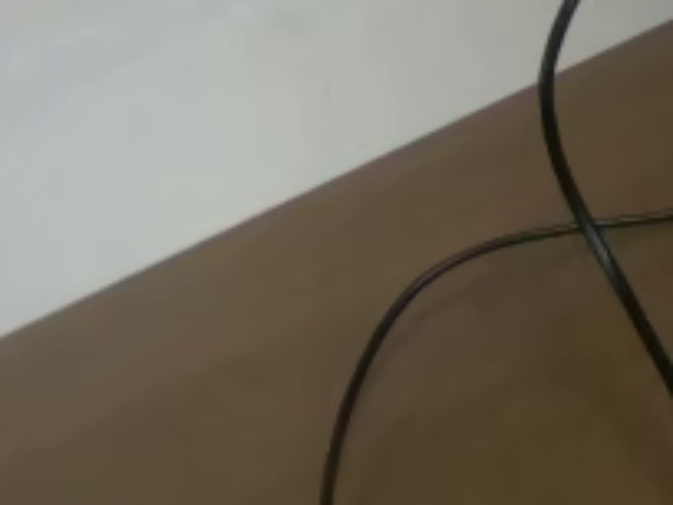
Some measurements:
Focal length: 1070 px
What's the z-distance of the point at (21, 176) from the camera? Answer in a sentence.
It's roughly 65.3 centimetres from the lens.
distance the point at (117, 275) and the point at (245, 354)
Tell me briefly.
Approximately 18.3 centimetres.
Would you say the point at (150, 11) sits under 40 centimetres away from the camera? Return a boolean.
False
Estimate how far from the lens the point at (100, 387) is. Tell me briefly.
Depth: 57.9 centimetres.
